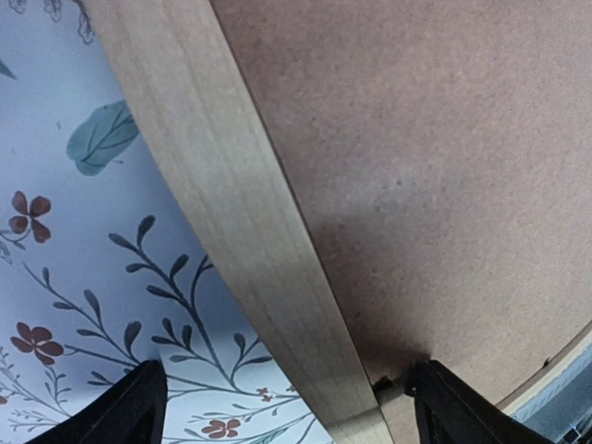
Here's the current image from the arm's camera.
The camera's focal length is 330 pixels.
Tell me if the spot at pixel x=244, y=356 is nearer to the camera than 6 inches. yes
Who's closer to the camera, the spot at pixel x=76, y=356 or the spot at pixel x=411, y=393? spot at pixel x=76, y=356
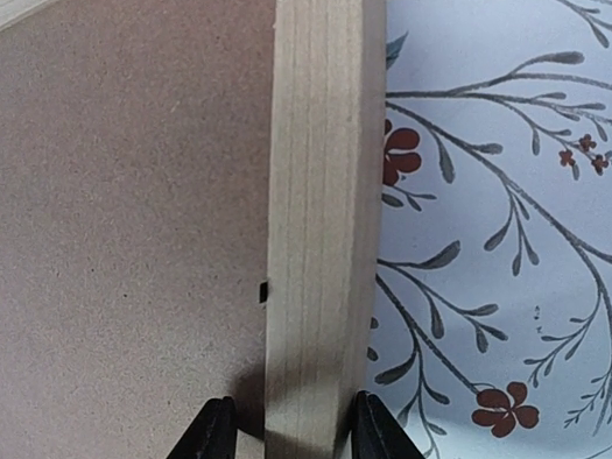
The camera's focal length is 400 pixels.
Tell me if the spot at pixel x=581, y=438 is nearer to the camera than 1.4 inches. no
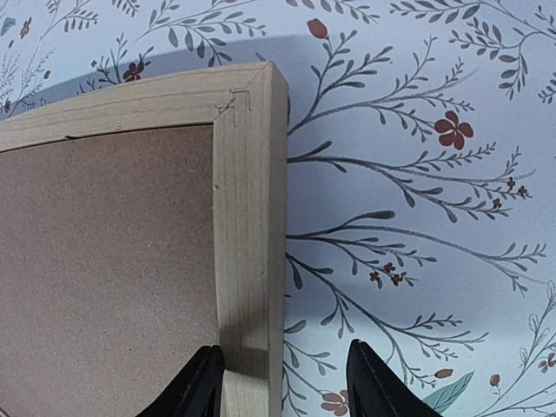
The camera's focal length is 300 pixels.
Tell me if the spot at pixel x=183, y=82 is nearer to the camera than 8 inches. yes
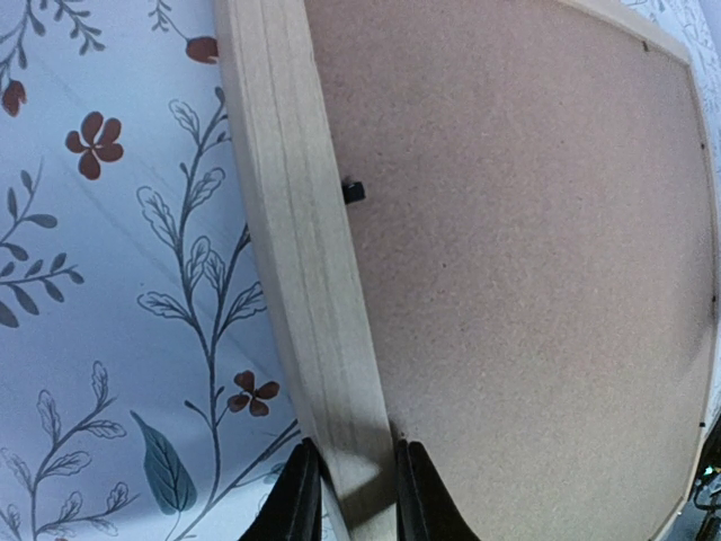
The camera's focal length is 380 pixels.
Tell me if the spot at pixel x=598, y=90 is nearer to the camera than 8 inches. yes
